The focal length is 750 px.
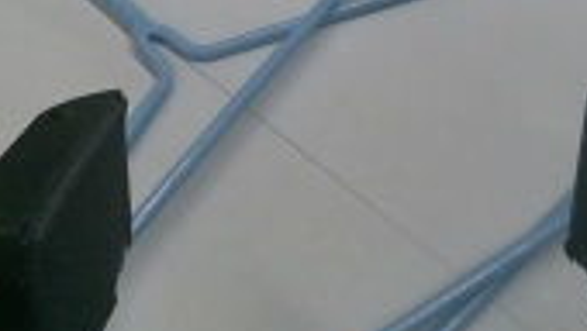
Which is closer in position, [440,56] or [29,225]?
[29,225]

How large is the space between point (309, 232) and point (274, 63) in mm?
49

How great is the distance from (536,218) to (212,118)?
87mm

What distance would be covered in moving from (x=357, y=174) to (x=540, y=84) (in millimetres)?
58

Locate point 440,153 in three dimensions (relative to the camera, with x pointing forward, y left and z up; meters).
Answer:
(0.195, -0.038, 0.003)

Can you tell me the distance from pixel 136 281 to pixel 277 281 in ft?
0.112

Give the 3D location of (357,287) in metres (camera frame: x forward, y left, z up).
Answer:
(0.179, -0.015, -0.028)

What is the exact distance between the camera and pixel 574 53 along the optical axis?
20.9 centimetres

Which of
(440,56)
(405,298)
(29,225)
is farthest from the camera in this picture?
(440,56)

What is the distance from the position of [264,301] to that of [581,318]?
0.236ft

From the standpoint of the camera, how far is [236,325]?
17.6 centimetres

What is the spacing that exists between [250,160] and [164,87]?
3.3cm

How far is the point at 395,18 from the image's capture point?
218 mm

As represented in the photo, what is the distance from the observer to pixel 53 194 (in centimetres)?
7.5

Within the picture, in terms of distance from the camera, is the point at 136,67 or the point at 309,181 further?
the point at 136,67

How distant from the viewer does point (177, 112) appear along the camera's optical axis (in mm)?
206

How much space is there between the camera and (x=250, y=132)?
0.660 ft

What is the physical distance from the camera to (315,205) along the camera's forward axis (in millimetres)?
190

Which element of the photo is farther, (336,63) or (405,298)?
(336,63)

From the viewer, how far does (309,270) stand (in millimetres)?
182

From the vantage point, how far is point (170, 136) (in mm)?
202

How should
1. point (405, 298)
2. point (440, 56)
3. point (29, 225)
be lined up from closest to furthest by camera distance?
point (29, 225), point (405, 298), point (440, 56)

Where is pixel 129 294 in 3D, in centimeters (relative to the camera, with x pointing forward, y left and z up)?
(18.1, 3.9, -3.0)
